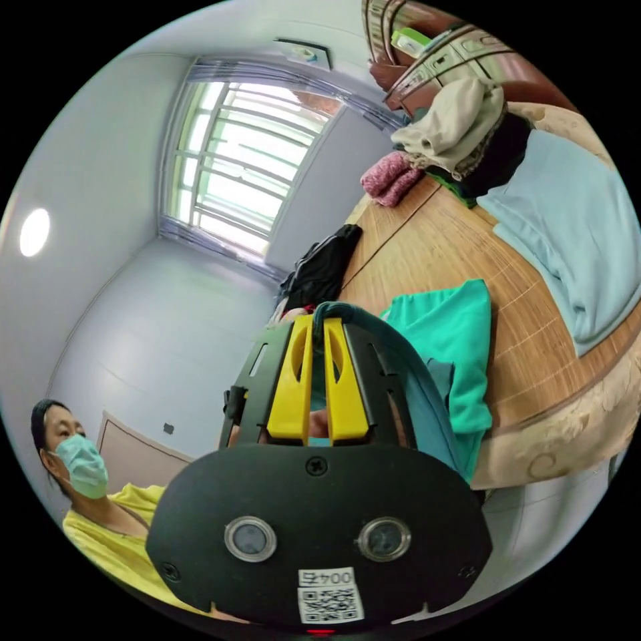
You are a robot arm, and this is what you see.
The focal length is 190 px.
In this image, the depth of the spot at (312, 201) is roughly 2.64 metres.
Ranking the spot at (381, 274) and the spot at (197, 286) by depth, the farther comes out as the spot at (197, 286).
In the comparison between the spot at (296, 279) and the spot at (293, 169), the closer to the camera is the spot at (296, 279).
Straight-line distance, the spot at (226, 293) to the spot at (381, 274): 3.33 metres.
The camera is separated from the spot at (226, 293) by 3.37 metres.
